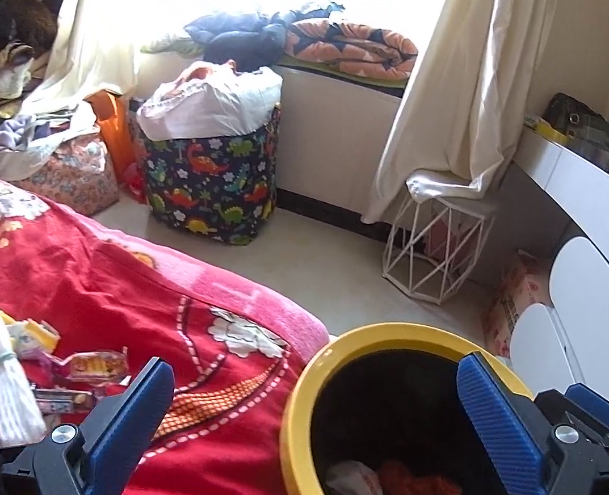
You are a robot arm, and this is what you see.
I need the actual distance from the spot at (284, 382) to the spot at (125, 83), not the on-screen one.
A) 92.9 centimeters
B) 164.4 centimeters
B
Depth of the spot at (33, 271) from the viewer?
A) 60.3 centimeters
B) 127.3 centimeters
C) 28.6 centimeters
C
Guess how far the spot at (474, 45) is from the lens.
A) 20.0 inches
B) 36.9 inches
B
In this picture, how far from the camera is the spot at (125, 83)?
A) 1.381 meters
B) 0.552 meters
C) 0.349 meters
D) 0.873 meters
A
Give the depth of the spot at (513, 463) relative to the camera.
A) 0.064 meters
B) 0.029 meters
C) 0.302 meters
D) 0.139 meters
A
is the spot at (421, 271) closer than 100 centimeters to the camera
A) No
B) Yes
A
